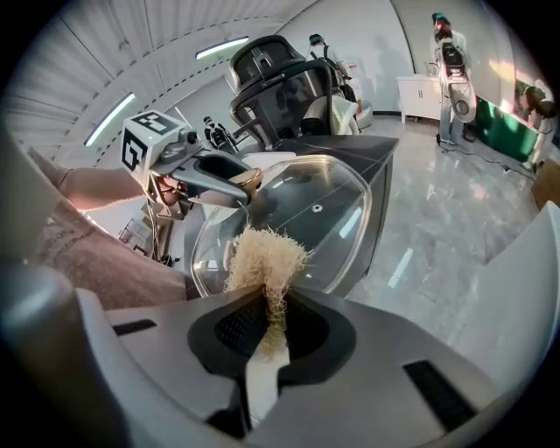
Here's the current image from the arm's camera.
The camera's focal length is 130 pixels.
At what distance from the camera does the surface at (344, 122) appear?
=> 68.8 centimeters.
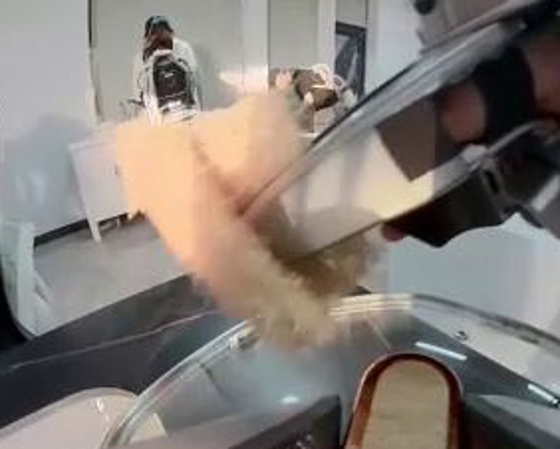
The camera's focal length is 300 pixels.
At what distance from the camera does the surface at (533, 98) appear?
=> 7.3 centimeters.
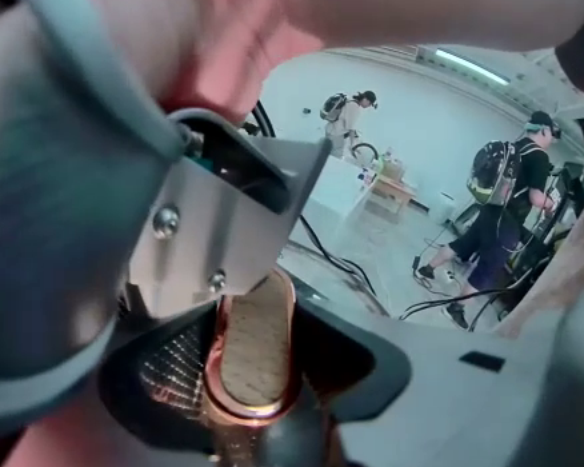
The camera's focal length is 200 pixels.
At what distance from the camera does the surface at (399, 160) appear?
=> 360.8 centimeters.
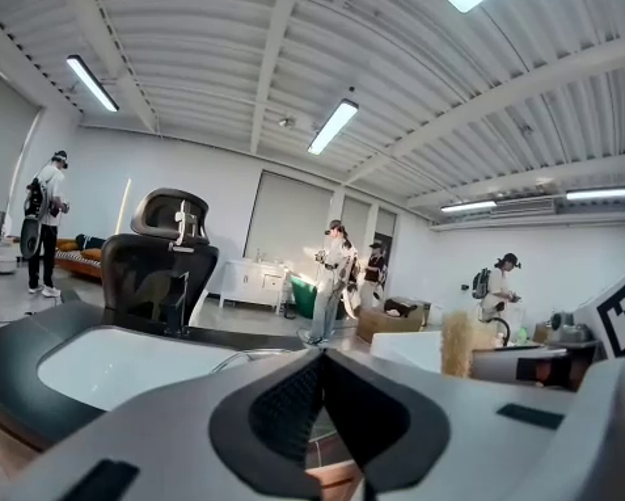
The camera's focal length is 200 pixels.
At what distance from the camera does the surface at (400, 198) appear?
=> 430.2 centimeters.
